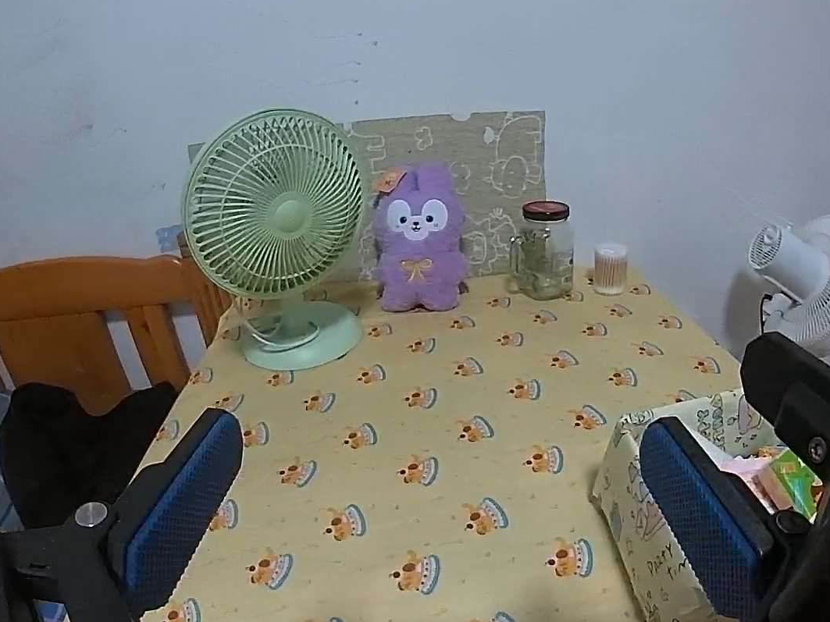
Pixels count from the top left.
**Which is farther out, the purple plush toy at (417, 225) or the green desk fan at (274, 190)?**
The purple plush toy is the farther one.

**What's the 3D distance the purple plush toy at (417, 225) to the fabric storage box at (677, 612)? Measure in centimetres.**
They're about 59.3 cm apart.

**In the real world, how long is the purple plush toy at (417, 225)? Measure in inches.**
Around 8.7 in, longest side.

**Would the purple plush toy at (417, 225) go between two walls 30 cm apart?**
yes

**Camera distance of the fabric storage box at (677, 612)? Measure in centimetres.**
I'd say 20.3 cm.

